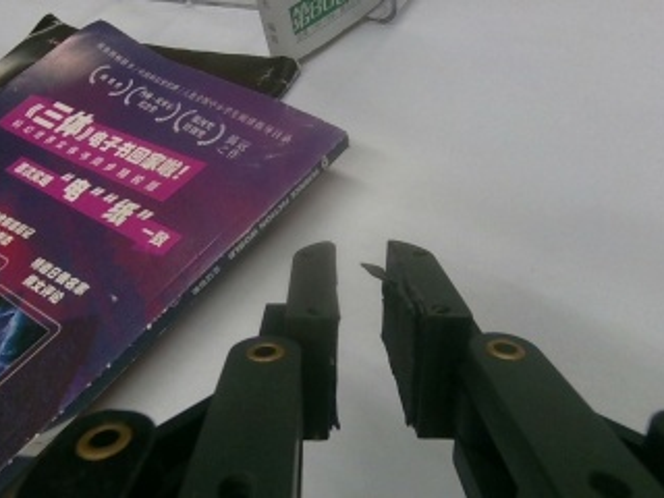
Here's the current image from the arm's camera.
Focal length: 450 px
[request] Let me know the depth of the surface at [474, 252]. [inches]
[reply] That's 6.2 inches.
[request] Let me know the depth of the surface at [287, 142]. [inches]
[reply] That's 7.0 inches.
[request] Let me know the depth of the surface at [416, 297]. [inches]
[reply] That's 3.1 inches.
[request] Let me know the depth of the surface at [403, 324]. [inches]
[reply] That's 3.2 inches.
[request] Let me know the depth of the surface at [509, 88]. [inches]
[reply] That's 7.9 inches.
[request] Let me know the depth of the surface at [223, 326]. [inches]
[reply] That's 6.2 inches.
